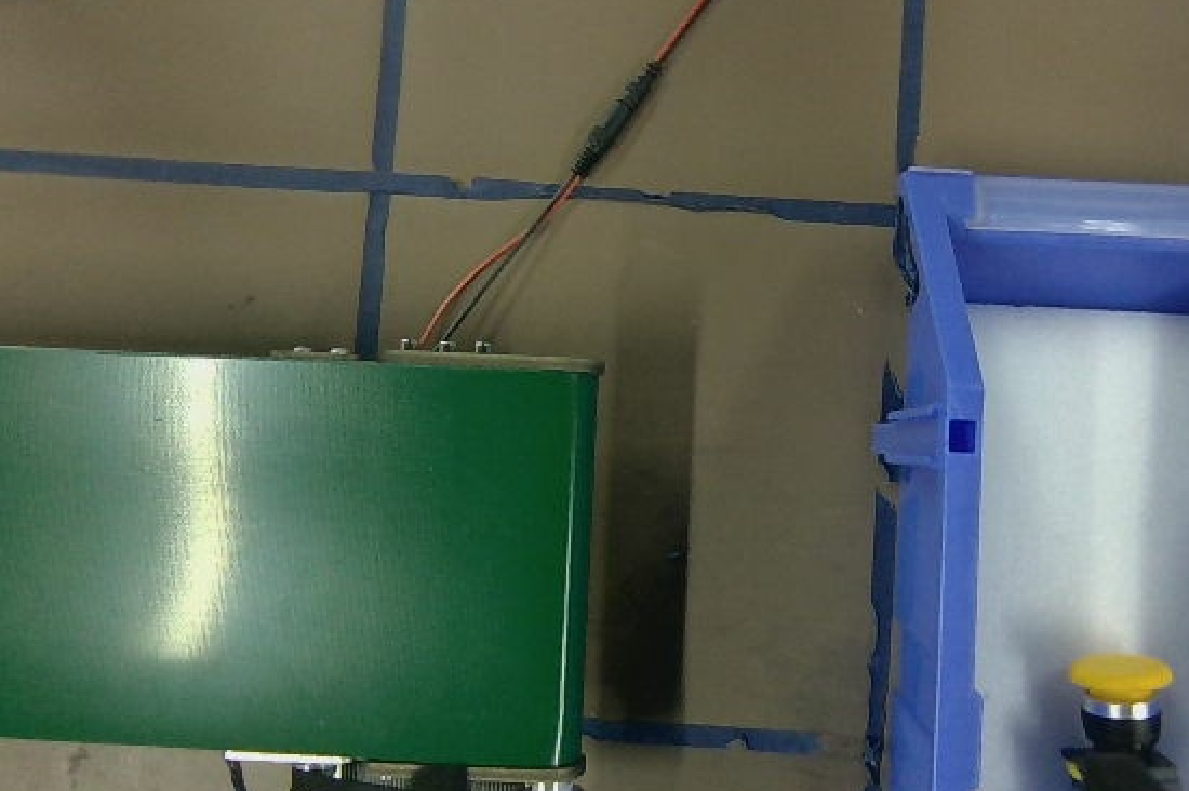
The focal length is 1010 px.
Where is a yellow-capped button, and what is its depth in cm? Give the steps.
Position in the image: (1112, 679)
Edge pixels: (1071, 679), (1172, 679)
Size in pixels = 1172 - 1071 = 101 px
Actual size ≈ 3.8 cm
Depth = focal length * actual size / size in pixels = 1010 * 3.8 / 101 = 38.0 cm
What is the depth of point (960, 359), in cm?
31.9
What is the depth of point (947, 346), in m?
0.323
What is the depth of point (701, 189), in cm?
45.5
